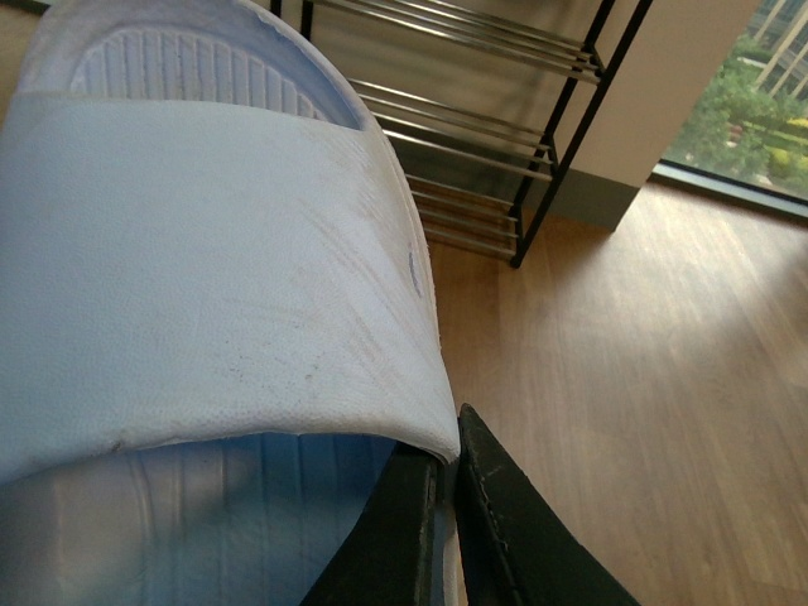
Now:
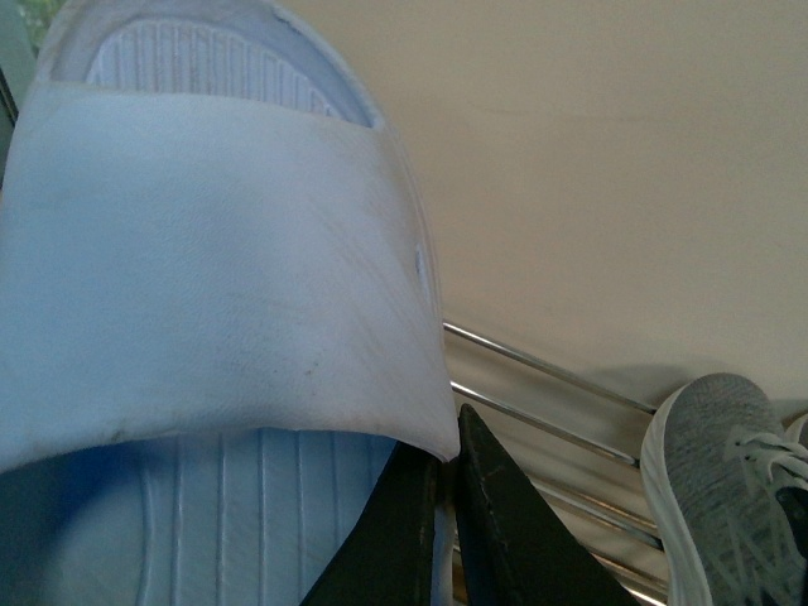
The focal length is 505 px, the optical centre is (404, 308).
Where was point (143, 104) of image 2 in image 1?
moved
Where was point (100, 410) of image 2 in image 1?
moved
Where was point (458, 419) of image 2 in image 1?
on the gripper
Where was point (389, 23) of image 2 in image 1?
out of view
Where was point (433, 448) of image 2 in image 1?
on the gripper
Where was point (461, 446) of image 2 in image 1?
on the gripper
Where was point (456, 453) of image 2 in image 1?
on the gripper
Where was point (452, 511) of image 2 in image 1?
on the gripper
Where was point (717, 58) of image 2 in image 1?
out of view
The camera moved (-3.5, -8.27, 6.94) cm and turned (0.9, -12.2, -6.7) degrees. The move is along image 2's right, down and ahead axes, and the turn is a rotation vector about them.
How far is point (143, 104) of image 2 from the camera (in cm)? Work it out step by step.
Match in image 1: it moved, so can't triangulate
Estimated depth ≈ 8.6 cm
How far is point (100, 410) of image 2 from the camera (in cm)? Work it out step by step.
Match in image 1: it moved, so can't triangulate
Estimated depth ≈ 6.1 cm
